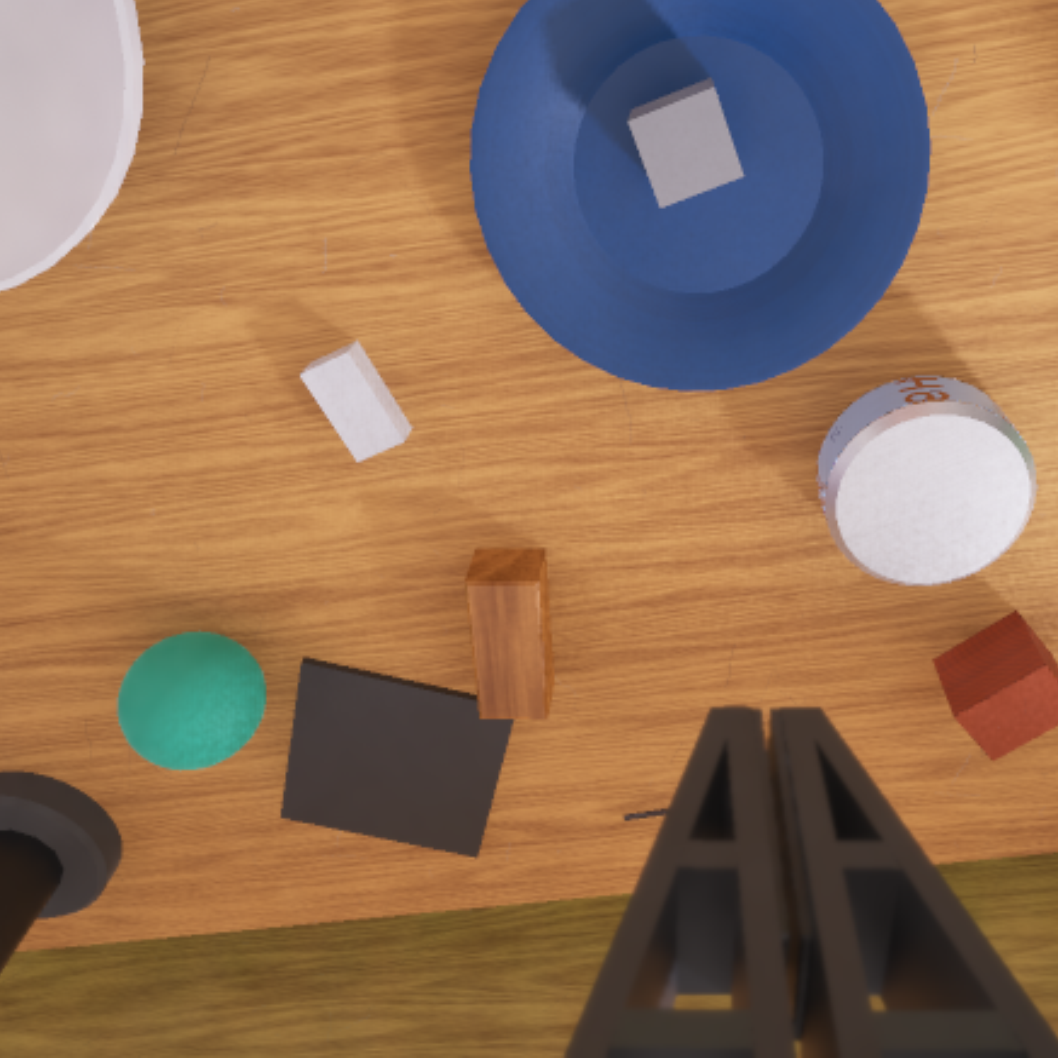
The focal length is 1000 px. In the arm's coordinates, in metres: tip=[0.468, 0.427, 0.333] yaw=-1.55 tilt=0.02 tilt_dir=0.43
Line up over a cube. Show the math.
Cube: pixel (686, 144)
Where the gripper would land: (698, 179)
Gap right in the image ≈ -0.005 m
Gap up in the image ≈ 0.017 m
Image right, in the arm's axes = (cos(yaw), sin(yaw)) = (cos(-1.55), sin(-1.55)) = (0.021, -1.000)
Image up, in the arm's axes = (-sin(yaw), cos(yaw)) = (1.000, 0.021)
Move = gap right * image right + gap up * image up = -0.005 * (0.021, -1.000) + 0.017 * (1.000, 0.021) = (0.017, 0.005) m
Goal = tip + move = (0.468, 0.427) + (0.017, 0.005) = (0.485, 0.432) m
Length of the move = sqrt(0.017^2 + 0.005^2) = 0.018 m
Lined up before the move (within 0.02 m)? 0.018 < 0.02, so yes
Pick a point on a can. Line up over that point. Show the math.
Can: pixel (926, 480)
Where the gripper would land: (698, 179)
Gap right in the image ≈ 0.092 m
Gap up in the image ≈ -0.111 m
Image right, in the arm's axes = (cos(yaw), sin(yaw)) = (cos(-1.55), sin(-1.55)) = (0.021, -1.000)
Image up, in the arm's axes = (-sin(yaw), cos(yaw)) = (1.000, 0.021)
Move = gap right * image right + gap up * image up = 0.092 * (0.021, -1.000) + (-0.111) * (1.000, 0.021) = (-0.109, -0.094) m
Goal = tip + move = (0.468, 0.427) + (-0.109, -0.094) = (0.359, 0.333) m
Length of the move = sqrt((-0.109)^2 + (-0.094)^2) = 0.144 m
Lined up before the move (within 0.02 m)? 0.144 >= 0.02, so no
